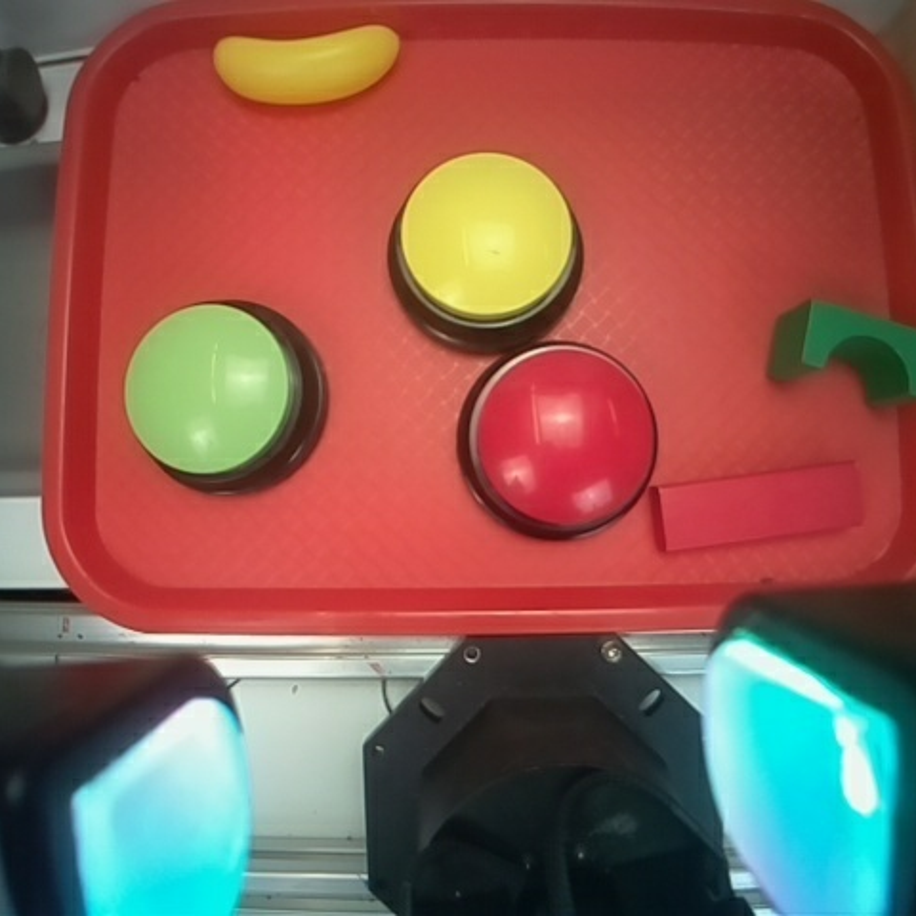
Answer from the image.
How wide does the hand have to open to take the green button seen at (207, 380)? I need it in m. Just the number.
0.069

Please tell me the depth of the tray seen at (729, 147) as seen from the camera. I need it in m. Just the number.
0.292

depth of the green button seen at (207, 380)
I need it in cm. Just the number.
24.6

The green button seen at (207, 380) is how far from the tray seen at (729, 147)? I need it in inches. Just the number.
10.2

